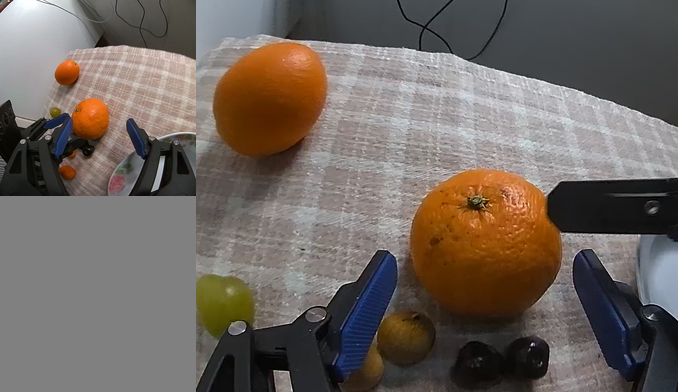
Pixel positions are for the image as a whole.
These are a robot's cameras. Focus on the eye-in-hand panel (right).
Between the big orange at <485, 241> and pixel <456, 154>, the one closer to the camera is the big orange at <485, 241>.
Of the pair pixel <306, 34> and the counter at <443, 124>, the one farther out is pixel <306, 34>.
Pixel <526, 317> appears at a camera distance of 6.2 in.
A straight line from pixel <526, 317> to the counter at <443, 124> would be 5.7 in long.
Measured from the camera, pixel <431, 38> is 19.5 in away.
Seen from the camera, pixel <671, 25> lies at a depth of 16.1 in.
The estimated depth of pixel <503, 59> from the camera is 21.8 in.
